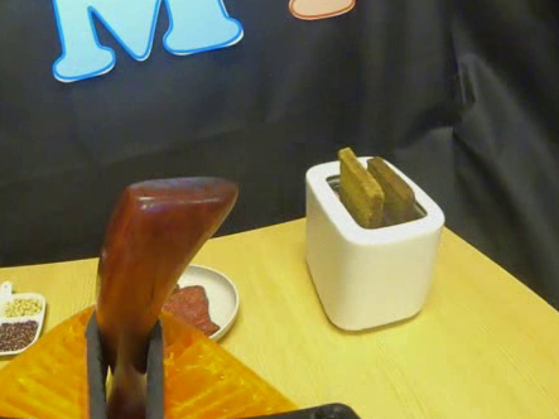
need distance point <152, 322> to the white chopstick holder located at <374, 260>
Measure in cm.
Roughly 35.1 cm
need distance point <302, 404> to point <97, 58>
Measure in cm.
Roughly 70.1 cm
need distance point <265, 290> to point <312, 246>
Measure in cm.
Roughly 9.7 cm
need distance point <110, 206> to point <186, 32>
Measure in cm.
Roughly 41.8 cm
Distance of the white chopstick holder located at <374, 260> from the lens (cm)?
Roughly 43.3 cm
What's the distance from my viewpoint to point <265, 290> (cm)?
Roughly 59.0 cm
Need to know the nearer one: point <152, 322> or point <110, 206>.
Point <152, 322>
